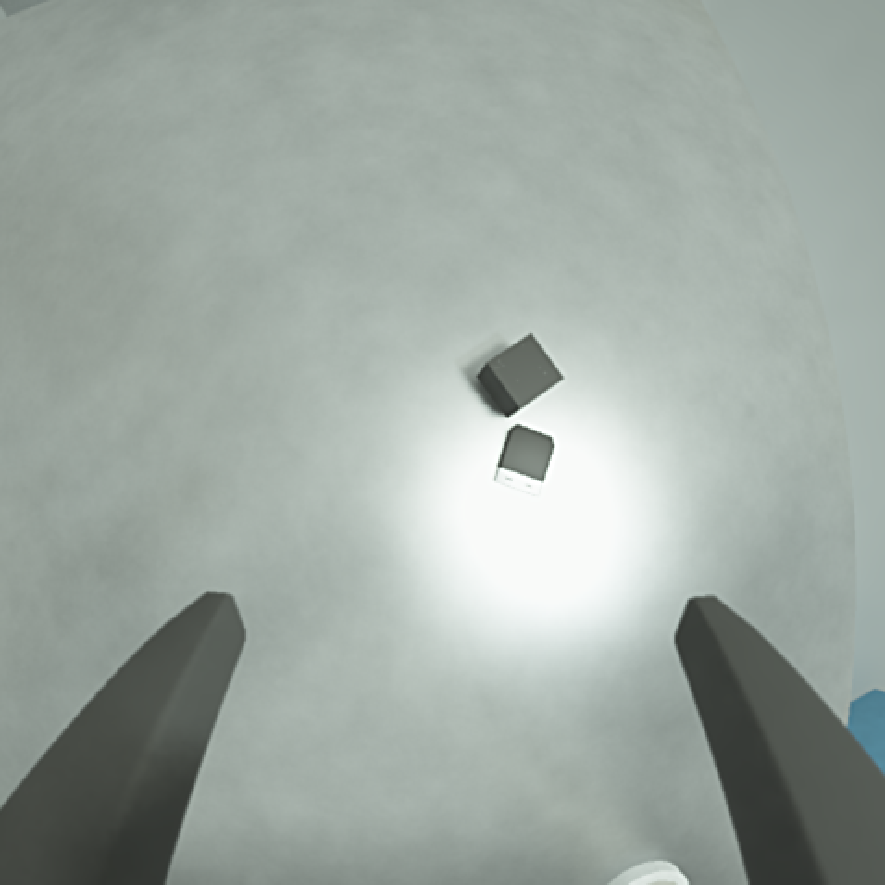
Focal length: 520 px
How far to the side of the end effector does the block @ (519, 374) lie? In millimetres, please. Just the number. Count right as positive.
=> 37
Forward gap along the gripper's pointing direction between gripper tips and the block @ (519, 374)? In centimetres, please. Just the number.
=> 25
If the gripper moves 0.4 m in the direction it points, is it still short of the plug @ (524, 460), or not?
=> Nope.
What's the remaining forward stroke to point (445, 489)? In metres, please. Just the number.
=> 0.23
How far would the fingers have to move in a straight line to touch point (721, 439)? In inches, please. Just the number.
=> 15
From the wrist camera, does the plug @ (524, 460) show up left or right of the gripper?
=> right
